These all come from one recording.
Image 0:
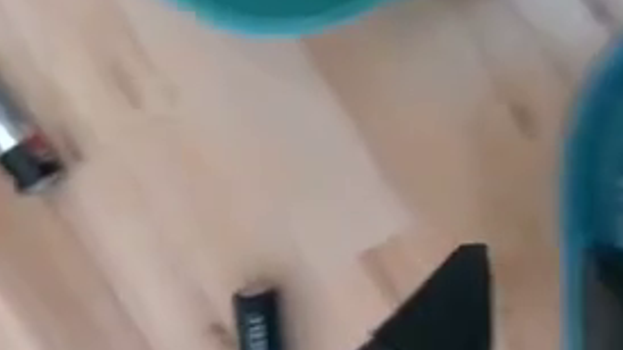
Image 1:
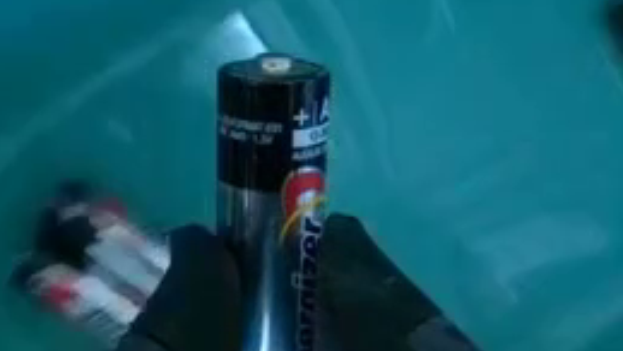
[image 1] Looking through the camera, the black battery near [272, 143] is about 9cm away.
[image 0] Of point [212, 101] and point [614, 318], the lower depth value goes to point [614, 318].
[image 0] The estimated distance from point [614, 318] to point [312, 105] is 16cm.
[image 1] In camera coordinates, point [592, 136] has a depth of 20cm.
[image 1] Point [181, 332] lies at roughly 7cm from the camera.
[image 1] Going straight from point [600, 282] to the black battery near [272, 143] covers 13cm.
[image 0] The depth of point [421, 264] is 22cm.
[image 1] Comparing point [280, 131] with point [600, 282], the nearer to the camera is point [280, 131].
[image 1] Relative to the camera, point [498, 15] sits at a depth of 19cm.
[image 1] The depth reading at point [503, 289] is 19cm.
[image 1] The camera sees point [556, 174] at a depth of 20cm.
